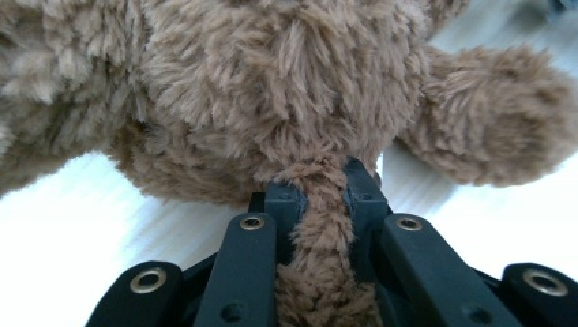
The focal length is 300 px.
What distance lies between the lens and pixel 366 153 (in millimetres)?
97

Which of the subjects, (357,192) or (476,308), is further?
(357,192)

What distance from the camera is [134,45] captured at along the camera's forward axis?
0.077 meters

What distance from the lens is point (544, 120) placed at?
0.108 meters

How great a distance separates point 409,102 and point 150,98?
78 millimetres

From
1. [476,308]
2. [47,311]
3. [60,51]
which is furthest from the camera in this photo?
[47,311]

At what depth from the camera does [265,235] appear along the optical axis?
6.9cm

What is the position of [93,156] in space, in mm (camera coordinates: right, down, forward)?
(-110, -4, 165)

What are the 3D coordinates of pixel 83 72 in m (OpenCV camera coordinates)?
(-0.051, -0.023, 0.073)

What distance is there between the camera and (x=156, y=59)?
0.255 ft

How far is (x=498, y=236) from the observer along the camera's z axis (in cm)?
15.3

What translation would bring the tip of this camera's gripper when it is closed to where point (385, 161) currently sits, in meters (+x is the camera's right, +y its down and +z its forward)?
(0.046, -0.009, 0.057)

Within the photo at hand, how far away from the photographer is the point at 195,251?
144 millimetres

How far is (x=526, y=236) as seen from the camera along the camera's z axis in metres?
0.153

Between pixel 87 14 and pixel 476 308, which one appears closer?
pixel 476 308

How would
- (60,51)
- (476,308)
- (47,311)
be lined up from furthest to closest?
(47,311) > (60,51) > (476,308)

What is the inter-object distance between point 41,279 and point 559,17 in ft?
1.181

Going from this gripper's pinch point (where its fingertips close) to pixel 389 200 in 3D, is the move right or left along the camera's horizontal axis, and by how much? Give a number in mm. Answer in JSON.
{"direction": "right", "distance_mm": 44}

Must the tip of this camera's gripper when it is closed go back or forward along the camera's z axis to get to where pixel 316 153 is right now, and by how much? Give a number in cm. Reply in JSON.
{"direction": "back", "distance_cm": 2.5}

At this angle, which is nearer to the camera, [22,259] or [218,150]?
[218,150]

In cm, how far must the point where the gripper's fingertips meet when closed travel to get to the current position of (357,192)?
3.3

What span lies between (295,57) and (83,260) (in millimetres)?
140

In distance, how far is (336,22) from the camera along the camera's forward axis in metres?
0.074

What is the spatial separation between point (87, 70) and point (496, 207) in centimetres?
19.1

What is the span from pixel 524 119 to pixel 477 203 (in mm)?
63

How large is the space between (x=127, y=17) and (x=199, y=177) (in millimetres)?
50

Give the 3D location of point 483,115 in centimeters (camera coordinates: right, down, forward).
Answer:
(8.0, -2.0, 12.1)
